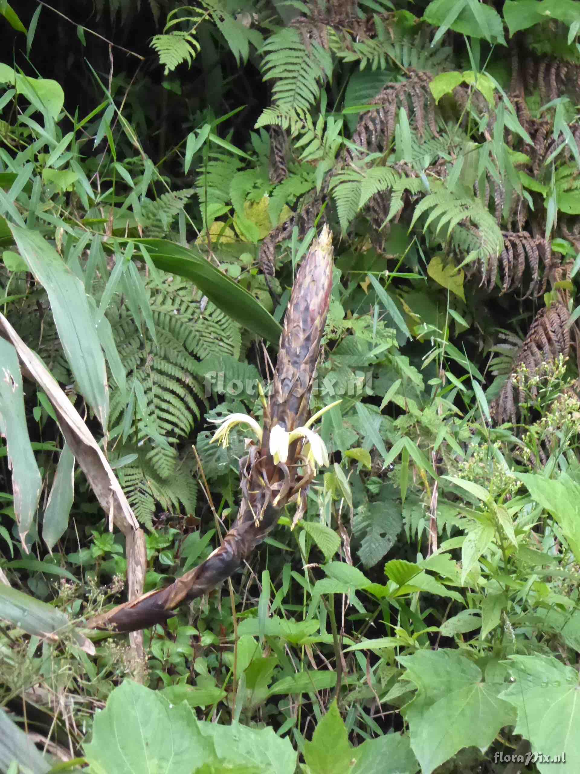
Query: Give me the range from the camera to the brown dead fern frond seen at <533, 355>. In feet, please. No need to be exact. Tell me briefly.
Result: 5 feet or so.
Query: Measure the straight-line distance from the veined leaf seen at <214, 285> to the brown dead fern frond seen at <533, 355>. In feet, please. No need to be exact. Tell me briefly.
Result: Approximately 2 feet.
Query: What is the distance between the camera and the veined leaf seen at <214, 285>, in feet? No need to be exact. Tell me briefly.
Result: Approximately 4 feet.
